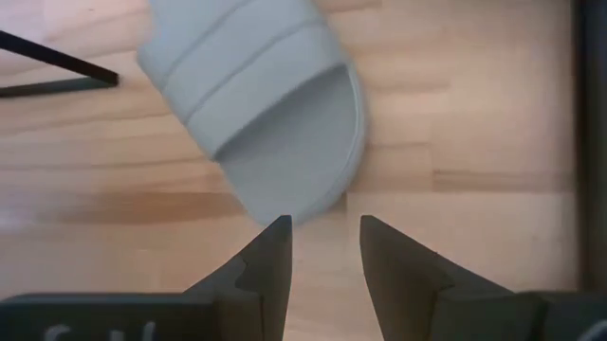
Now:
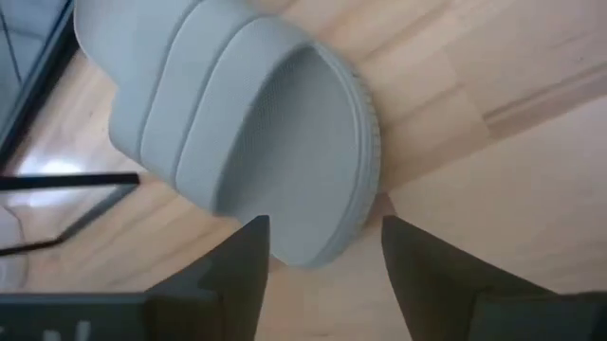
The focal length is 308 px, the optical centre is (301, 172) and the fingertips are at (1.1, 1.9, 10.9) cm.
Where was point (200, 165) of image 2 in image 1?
[220, 118]
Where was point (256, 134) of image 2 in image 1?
[275, 114]
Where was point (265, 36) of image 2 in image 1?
[319, 44]
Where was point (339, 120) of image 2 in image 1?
[342, 131]
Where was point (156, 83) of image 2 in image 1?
[203, 36]
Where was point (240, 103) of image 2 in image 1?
[278, 89]
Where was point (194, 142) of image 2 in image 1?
[223, 99]
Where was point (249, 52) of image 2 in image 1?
[302, 52]
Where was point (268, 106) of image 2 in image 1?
[293, 97]
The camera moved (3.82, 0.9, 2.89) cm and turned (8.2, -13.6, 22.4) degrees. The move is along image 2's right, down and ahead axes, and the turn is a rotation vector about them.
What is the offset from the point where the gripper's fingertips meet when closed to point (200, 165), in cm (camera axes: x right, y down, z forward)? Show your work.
In image 1: (220, 118)
Lens distortion: small
Corrected for the turn = (220, 118) rotated by (-8.2, 13.6, -22.4) degrees = (288, 182)
Parallax in x = 288 - 200 = 88 px
Pixels from centre = 288 - 301 = -13 px
Depth = (focal length * move right - pixels from centre * move ahead) / parallax = (308 * 3.82 - (-13) * 2.89) / 88 = (1176.56 - (-37.57)) / 88 = 1214.13 / 88 = 13.8 cm
Right of the camera = (x - centre x) * depth / focal length = (200 - 301) * 13.8 / 308 = -4.5 cm
Down from the camera = (y - centre y) * depth / focal length = (165 - 172) * 13.8 / 308 = -0.3 cm
Offset = (right, down, depth) - fingertips = (-4.5, -0.3, 13.8) - (1.1, 1.9, 10.9) = (-5.6, -2.2, 2.9) cm
Between the fingers? no
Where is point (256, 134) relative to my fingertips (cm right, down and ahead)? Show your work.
In image 1: (275, 114)
Lens distortion: small
Corrected for the turn = (275, 114) rotated by (-8.2, 13.6, -22.4) degrees = (335, 158)
Parallax in x = 335 - 256 = 79 px
Pixels from centre = 335 - 301 = 34 px
Depth = (focal length * move right - pixels from centre * move ahead) / parallax = (308 * 3.82 - 34 * 2.89) / 79 = (1176.56 - 98.26) / 79 = 1078.3 / 79 = 13.6 cm
Right of the camera = (x - centre x) * depth / focal length = (256 - 301) * 13.6 / 308 = -2.0 cm
Down from the camera = (y - centre y) * depth / focal length = (134 - 172) * 13.6 / 308 = -1.7 cm
Offset = (right, down, depth) - fingertips = (-2.0, -1.7, 13.6) - (1.1, 1.9, 10.9) = (-3.1, -3.6, 2.7) cm
Between the fingers? no
